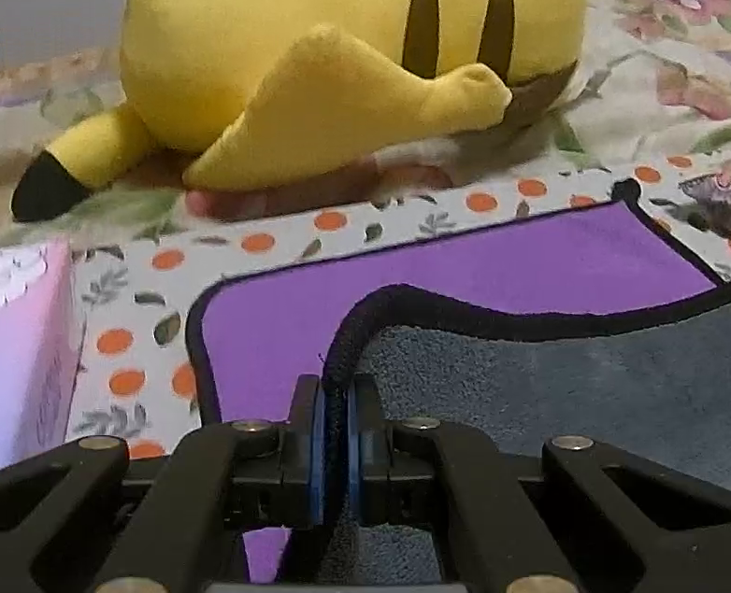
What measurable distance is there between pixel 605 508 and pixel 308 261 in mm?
333

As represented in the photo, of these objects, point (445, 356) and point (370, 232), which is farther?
point (370, 232)

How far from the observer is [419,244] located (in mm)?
415

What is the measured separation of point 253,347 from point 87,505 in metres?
0.266

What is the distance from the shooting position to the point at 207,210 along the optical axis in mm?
486

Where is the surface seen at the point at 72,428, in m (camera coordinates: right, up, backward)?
(-0.138, -0.065, -0.307)

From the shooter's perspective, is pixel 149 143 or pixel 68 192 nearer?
pixel 68 192

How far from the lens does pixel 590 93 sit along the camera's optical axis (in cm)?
63.1

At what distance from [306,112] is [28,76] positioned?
48.3cm

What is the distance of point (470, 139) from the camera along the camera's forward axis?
22.27 inches

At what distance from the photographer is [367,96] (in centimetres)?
42.3

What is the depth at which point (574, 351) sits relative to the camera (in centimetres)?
21.1

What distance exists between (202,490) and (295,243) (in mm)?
346

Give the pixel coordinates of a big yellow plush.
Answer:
[335,14]

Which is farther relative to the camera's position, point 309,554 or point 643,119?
point 643,119

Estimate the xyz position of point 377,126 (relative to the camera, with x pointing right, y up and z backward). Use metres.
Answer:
(0.008, 0.111, -0.447)

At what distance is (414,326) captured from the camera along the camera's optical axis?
7.01 inches

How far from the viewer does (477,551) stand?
0.071 meters
